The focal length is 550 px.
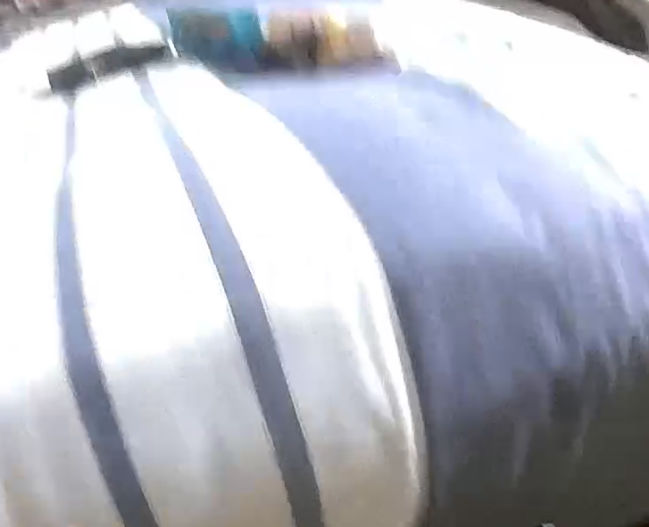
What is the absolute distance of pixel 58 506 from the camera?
0.14 metres

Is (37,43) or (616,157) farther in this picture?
(37,43)

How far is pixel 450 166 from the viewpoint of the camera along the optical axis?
0.775 ft

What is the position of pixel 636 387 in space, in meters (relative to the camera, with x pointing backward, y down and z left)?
(-0.212, 0.048, -0.140)

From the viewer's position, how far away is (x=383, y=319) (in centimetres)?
17.5

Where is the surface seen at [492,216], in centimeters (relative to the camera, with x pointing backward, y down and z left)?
(-21.1, -2.0, -6.6)

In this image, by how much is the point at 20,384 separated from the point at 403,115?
22.5cm

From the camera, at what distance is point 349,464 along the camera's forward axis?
0.17 m

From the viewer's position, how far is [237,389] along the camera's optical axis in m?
0.16

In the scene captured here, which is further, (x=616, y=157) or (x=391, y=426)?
(x=616, y=157)

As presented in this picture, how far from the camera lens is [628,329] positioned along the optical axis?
0.677 feet

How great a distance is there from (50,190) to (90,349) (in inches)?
4.11

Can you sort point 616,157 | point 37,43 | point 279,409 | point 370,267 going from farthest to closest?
point 37,43
point 616,157
point 370,267
point 279,409

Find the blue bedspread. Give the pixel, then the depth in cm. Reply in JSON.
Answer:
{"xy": [536, 273], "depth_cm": 19.9}

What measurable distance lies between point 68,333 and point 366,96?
226 mm

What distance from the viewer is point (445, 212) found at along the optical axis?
208 mm

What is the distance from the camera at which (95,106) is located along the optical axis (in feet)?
1.09

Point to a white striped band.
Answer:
(132, 389)

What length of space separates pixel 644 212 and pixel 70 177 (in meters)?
0.27
